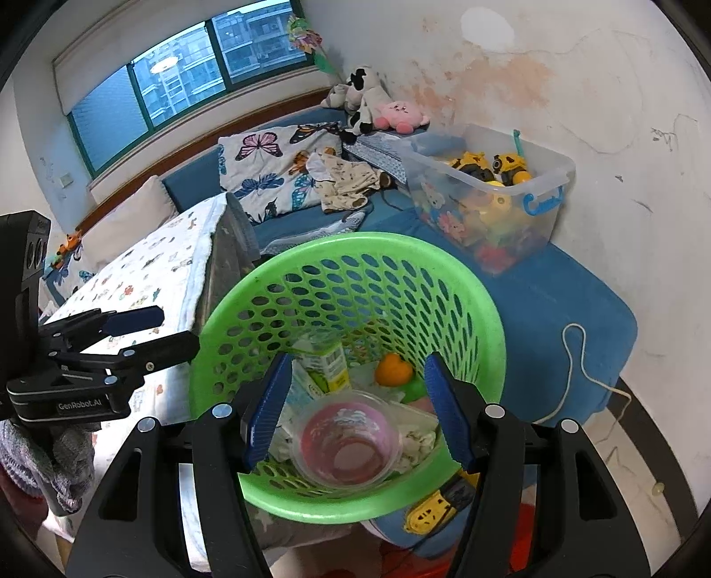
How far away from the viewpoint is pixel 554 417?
0.346m

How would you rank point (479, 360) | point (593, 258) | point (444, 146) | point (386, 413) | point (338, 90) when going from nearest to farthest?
point (479, 360) → point (386, 413) → point (593, 258) → point (444, 146) → point (338, 90)

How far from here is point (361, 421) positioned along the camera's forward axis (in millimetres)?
248

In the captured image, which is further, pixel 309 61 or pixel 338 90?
pixel 309 61

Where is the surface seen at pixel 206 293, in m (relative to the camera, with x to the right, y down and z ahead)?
(-0.191, 0.009, 0.310)

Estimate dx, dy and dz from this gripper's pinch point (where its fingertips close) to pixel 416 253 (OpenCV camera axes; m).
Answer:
(0.056, -0.069, 0.133)

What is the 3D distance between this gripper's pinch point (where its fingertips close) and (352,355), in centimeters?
29.1

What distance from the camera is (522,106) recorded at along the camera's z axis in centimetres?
51.2

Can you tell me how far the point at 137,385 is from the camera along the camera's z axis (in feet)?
0.329

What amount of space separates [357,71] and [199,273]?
113.6 centimetres

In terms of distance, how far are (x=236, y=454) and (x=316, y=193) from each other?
42.78 inches

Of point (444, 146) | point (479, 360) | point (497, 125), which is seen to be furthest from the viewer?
point (444, 146)

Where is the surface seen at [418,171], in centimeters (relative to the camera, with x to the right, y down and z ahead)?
(16.3, -30.8, 67.8)

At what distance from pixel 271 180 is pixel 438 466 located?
120.6 centimetres

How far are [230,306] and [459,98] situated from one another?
924mm

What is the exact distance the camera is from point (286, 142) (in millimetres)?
1092

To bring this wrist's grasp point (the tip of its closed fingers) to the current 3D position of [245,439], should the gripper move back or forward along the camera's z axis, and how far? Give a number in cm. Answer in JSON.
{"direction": "back", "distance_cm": 6.3}

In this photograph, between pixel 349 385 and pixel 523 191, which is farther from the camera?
pixel 523 191

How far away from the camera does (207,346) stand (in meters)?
0.236

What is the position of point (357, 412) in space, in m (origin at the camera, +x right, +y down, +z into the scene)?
(0.000, 0.120, 0.242)

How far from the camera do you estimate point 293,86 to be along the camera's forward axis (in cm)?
156.0

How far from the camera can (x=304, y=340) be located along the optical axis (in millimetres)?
333

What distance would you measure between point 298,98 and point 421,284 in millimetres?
1589

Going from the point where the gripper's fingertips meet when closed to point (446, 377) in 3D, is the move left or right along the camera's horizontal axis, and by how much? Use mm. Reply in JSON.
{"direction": "right", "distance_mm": 32}

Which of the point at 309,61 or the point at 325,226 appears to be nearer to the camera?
the point at 325,226

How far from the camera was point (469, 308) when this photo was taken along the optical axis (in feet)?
0.699

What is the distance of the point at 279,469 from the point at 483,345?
20.4cm
